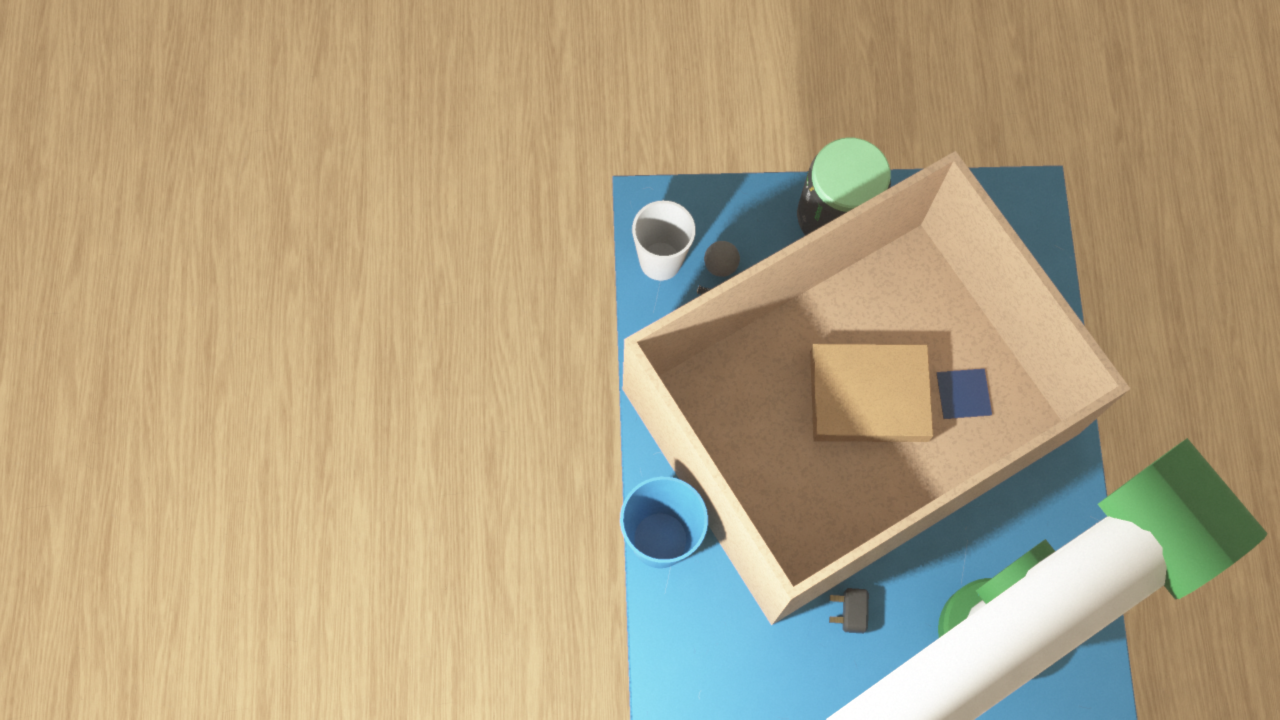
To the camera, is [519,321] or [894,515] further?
[519,321]

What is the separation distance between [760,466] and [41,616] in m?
1.223

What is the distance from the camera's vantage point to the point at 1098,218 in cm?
247.6

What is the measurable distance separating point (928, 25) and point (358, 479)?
1.228 meters

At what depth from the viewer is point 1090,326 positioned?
7.931 ft

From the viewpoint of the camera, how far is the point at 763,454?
1622mm

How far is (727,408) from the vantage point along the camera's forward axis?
5.370ft

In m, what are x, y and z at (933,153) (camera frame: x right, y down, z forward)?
(0.489, -0.344, 2.506)

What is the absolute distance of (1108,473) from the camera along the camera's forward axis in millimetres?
2342

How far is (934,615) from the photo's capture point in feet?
5.168

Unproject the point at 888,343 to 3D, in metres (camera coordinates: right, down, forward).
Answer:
(0.275, -0.018, 1.664)

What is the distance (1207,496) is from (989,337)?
61.1 centimetres

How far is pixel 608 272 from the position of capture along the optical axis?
242.7cm

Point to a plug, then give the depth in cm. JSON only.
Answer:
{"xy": [852, 610], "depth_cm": 155.2}

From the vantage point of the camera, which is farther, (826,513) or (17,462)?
(17,462)

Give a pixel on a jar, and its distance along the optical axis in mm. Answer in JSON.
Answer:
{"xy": [841, 181], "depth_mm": 1596}

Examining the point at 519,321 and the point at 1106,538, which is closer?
the point at 1106,538

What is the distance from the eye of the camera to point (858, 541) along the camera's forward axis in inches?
62.78

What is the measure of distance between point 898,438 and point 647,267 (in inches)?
12.96
